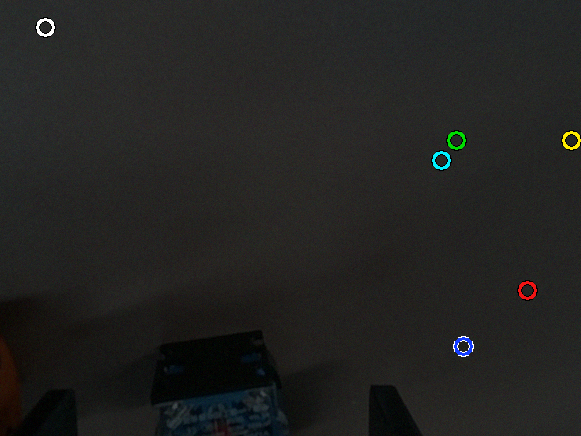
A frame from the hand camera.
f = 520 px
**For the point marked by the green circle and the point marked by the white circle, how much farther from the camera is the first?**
2.8 centimeters

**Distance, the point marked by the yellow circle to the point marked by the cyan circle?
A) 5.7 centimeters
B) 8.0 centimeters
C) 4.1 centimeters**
C

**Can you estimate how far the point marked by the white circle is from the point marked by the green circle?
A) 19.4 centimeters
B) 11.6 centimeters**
B

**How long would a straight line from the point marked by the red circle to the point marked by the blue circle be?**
2.8 centimeters

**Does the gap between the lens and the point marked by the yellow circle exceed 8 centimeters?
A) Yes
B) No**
A

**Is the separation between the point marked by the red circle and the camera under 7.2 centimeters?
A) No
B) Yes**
A

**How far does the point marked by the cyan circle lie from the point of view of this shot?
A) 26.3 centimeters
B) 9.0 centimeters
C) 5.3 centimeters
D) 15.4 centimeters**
D

